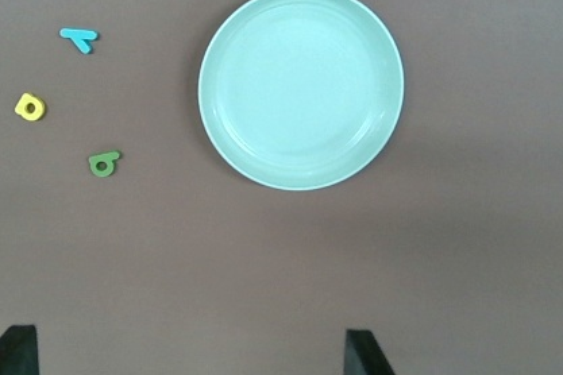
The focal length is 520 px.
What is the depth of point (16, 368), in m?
0.134
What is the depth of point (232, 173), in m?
0.552
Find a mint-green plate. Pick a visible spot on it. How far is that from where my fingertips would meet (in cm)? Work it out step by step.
Where the fingertips would meet: pixel (195, 340), depth ≈ 16.4 cm
Mint-green plate: pixel (300, 93), depth ≈ 52.6 cm
Forward = object depth - fingertip depth = 52.6 - 16.4 = 36.2 cm
Right of the fingertips ≈ 8.1 cm
Down from the fingertips ≈ -11.7 cm
Total distance = √(forward² + right² + down²) = √(36.2² + 8.1² + (-11.7)²) = 38.9 cm
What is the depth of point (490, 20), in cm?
51.2
